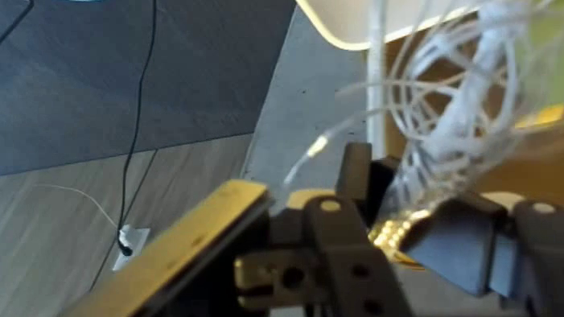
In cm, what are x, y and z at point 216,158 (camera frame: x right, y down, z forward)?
(-21.3, -0.3, 189.2)

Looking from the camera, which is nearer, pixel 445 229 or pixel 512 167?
pixel 445 229

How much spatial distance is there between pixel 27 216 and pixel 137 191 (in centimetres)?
51.4

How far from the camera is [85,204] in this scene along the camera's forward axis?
6.750 feet

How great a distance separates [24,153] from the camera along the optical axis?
2303 millimetres

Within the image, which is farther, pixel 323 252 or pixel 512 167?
pixel 512 167

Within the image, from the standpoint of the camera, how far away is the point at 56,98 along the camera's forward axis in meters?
1.994

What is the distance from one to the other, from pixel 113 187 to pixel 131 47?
562 mm

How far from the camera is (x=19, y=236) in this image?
2.121 m

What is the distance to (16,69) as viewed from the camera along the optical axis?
193.2cm

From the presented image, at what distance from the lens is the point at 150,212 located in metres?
1.868

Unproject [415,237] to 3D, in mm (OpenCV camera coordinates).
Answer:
(34, 20, 152)

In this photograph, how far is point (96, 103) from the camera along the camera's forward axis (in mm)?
1963

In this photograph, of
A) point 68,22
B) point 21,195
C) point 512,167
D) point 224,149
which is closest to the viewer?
point 512,167

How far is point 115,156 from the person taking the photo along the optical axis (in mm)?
2168

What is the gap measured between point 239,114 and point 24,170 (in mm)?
1098

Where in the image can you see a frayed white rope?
(472, 81)

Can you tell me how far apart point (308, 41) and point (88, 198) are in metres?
1.374
